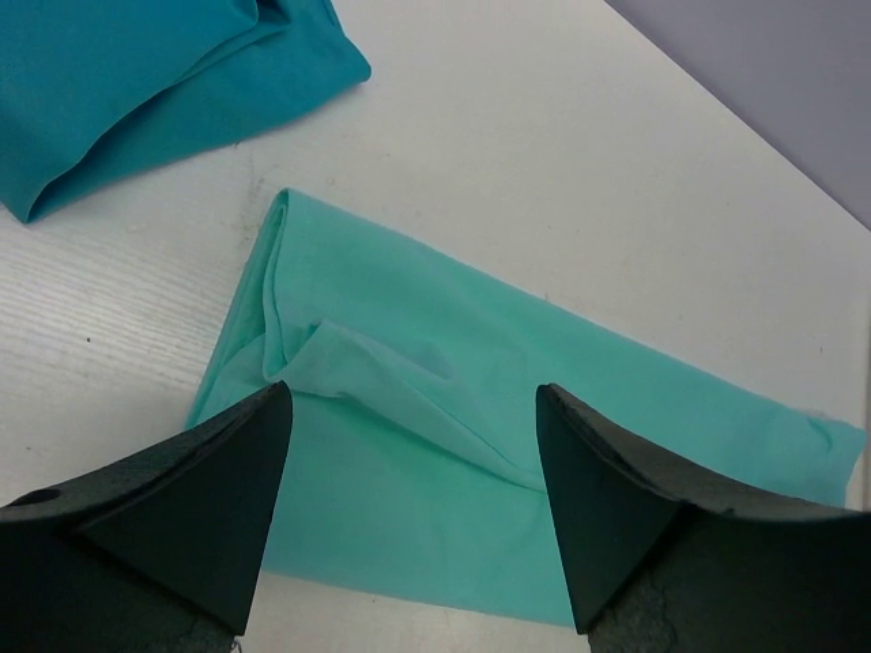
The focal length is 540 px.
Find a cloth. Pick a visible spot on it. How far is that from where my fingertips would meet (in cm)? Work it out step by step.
Where the fingertips would meet: at (414, 394), depth ≈ 14.9 cm
Cloth: at (336, 306), depth ≈ 28.8 cm
Ahead = object depth − fingertip depth = 28.8 − 14.9 = 13.9 cm
Right of the fingertips ≈ -4.6 cm
Down from the fingertips ≈ -3.1 cm
Total distance = √(ahead² + right² + down²) = √(13.9² + (-4.6)² + (-3.1)²) = 15.0 cm
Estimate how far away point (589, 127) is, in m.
0.400
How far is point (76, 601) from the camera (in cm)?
6.1
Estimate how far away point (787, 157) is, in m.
0.542
